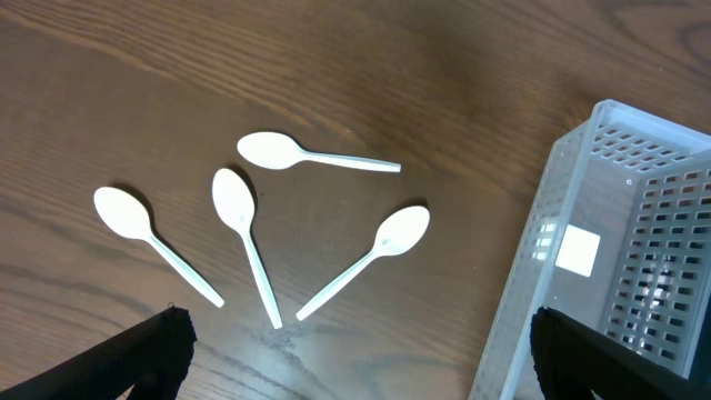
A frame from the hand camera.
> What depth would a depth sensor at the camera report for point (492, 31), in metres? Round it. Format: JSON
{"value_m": 0.40}
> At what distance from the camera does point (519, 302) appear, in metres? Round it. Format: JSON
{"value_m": 0.33}
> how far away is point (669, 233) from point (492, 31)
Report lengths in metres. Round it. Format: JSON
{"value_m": 0.27}
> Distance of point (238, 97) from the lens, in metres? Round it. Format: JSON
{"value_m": 0.39}
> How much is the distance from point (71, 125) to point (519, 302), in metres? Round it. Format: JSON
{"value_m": 0.49}
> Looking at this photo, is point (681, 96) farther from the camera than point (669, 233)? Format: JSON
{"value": true}
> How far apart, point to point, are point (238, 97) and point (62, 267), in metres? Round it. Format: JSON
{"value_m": 0.25}
